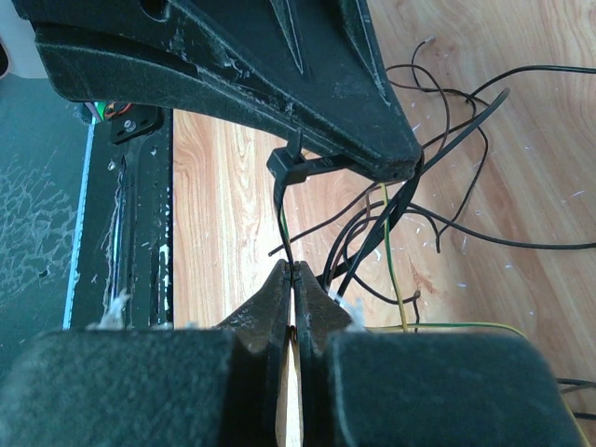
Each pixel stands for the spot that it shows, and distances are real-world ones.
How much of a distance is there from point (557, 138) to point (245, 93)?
23.4 centimetres

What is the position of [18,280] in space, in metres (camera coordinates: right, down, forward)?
(-0.316, 0.068, 0.409)

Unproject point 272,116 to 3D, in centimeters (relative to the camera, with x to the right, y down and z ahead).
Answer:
(-0.7, -3.0, 10.4)

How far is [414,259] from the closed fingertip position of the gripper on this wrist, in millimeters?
132

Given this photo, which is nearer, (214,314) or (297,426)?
(297,426)

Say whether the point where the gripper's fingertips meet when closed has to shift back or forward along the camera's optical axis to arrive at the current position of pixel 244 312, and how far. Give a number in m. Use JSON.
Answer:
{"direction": "back", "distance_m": 0.058}

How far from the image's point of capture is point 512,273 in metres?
0.221

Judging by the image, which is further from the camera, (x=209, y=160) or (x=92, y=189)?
(x=92, y=189)

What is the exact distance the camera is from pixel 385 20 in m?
0.332

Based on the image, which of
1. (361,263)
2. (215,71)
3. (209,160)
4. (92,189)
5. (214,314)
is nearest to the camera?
(215,71)

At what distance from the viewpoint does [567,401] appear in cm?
19.0

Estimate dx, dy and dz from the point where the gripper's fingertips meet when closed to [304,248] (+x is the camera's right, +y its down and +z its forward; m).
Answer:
(0.013, 0.001, 0.134)

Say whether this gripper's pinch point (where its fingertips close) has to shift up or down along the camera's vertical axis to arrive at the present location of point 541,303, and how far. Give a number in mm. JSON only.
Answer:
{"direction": "down", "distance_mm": 28}

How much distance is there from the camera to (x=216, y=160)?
1.155 feet

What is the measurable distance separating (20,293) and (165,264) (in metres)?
0.201

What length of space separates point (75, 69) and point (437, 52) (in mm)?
278

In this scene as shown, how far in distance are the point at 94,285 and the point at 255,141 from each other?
215 mm

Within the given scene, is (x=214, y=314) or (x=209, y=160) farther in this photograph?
(x=209, y=160)

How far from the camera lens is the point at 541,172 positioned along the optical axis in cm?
23.5

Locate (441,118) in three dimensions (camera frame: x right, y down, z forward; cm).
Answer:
(11.2, -7.8, 27.6)

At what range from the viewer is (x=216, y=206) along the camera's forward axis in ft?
1.088

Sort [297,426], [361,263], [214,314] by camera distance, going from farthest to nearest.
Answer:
[214,314]
[361,263]
[297,426]

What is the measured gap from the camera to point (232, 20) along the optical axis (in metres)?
0.106

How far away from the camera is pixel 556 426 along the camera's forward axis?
2.9 cm

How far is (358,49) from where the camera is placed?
11.1cm

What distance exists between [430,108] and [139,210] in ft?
0.962

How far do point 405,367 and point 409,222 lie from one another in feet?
0.777
